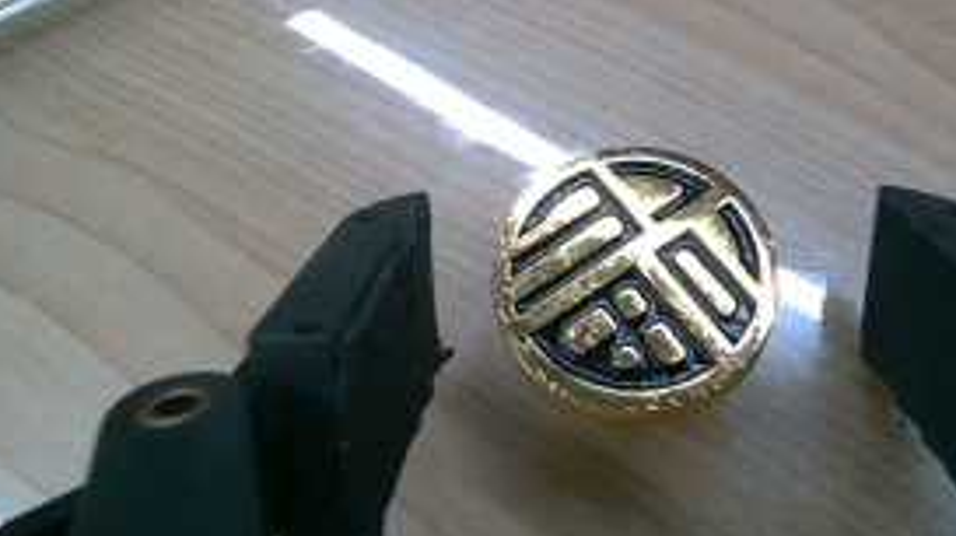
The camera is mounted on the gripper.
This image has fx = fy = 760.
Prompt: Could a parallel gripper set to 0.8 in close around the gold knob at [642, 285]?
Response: no

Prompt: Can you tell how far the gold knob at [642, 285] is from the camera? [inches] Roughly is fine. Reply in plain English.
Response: The gold knob at [642, 285] is at a depth of 4 in.

